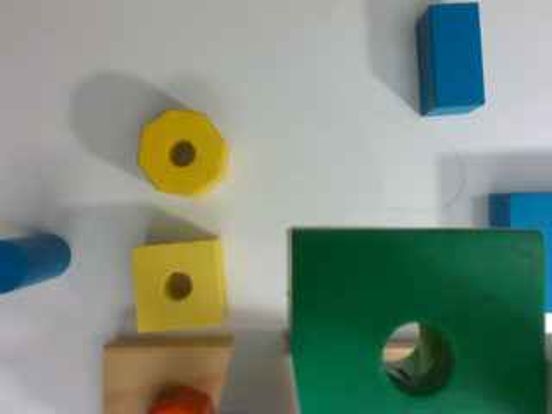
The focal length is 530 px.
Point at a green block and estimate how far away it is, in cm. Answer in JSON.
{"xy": [492, 330], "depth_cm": 3.1}
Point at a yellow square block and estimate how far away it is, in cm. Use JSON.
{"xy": [178, 276], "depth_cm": 33.5}
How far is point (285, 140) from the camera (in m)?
0.339
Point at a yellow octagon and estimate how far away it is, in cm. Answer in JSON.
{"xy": [183, 154], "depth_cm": 33.5}
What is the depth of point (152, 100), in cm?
33.9
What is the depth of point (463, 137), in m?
0.339
